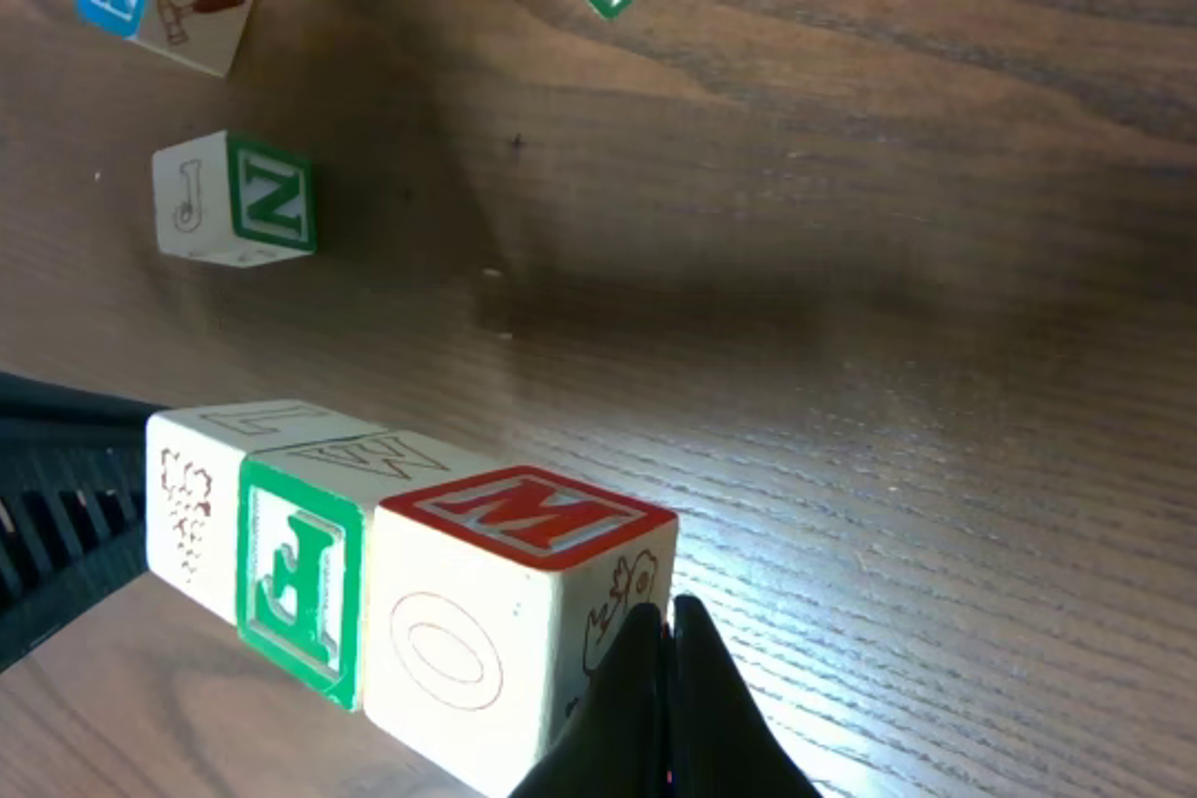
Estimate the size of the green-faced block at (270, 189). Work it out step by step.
Physical size ~ 2.7 cm
Edges: (268, 147), (274, 242)
Apparent size = sqrt((274 - 268)**2 + (242 - 147)**2) = 95 px
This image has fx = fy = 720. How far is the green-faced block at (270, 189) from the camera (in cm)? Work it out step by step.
Depth = focal length * physical size / apparent size = 720 * 2.7 / 95 = 20.5 cm
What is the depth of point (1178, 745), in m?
0.14
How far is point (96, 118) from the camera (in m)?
0.26
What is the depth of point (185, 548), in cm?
11.7
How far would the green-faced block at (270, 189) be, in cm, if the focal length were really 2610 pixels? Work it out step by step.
Depth = focal length * physical size / apparent size = 2610 * 2.7 / 95 = 74.2 cm
